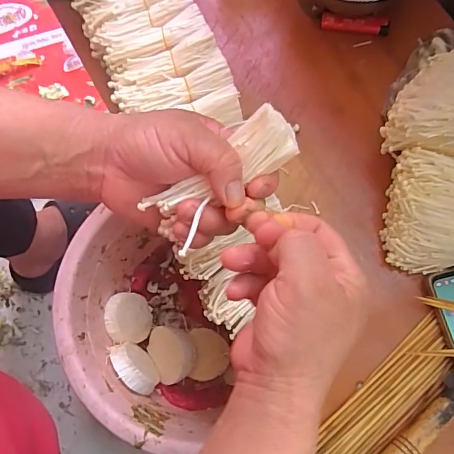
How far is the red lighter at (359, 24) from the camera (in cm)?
48.5
